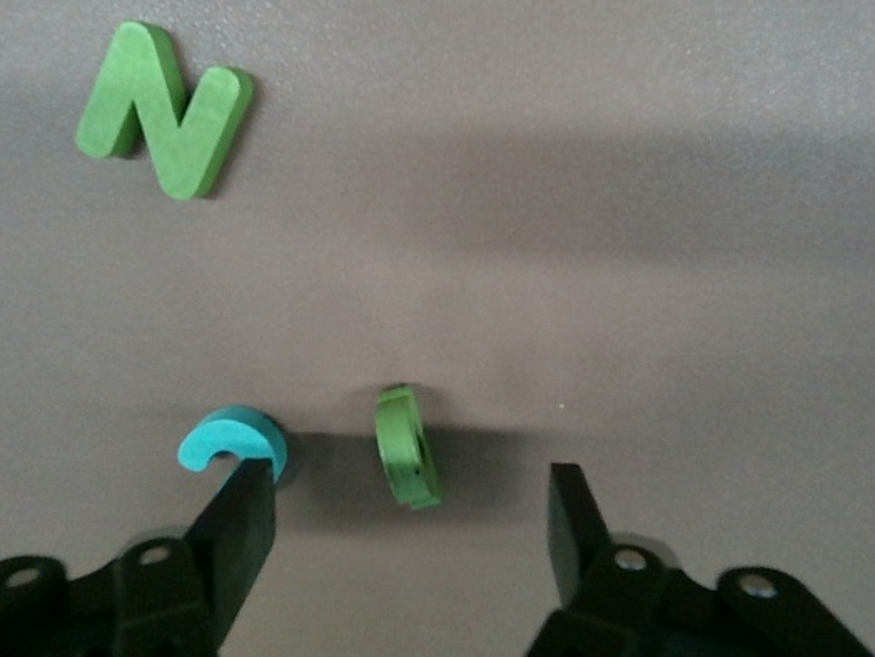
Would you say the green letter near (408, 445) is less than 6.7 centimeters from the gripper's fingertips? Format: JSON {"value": true}
